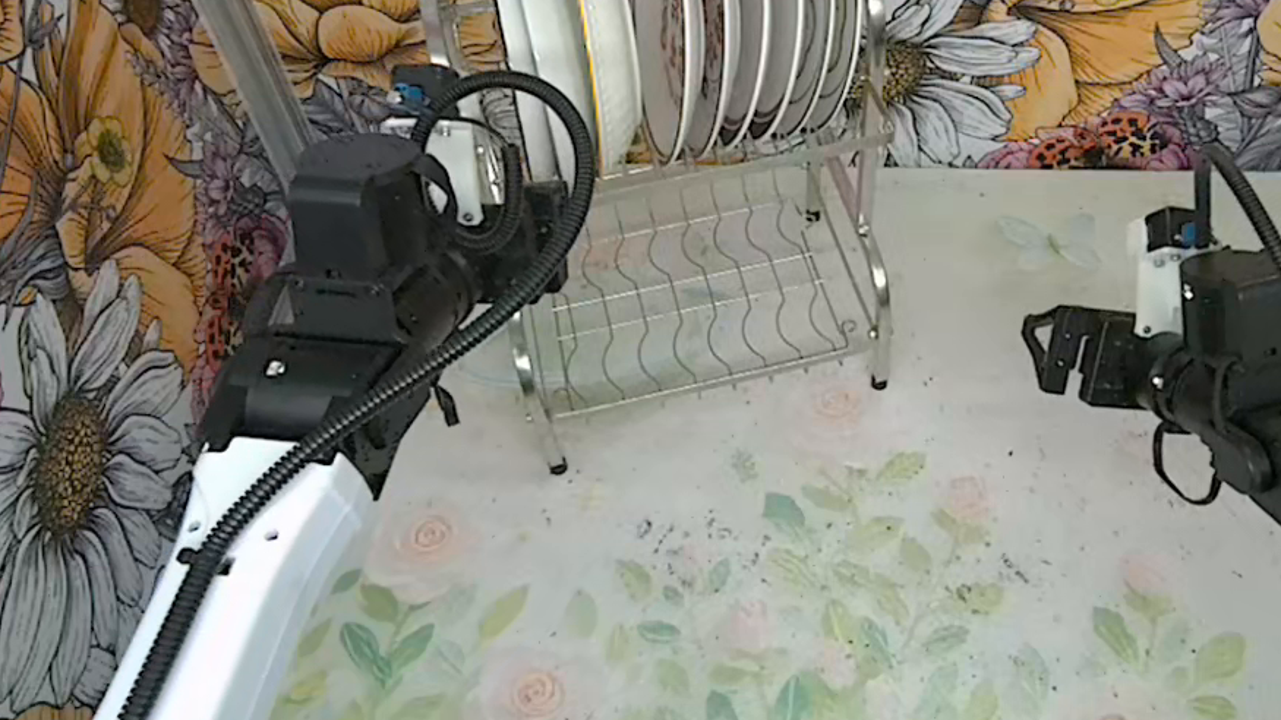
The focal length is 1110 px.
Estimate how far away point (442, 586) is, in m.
0.94
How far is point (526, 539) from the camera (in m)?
0.97
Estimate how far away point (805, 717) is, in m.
0.87
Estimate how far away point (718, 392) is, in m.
1.00
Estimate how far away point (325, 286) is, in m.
0.54
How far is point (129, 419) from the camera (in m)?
0.94
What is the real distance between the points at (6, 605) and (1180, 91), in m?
1.15
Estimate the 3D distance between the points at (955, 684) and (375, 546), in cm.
50.3
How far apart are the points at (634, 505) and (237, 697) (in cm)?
55.3
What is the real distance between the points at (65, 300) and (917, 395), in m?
0.72
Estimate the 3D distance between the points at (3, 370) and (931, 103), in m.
0.86
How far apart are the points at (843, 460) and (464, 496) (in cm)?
34.1
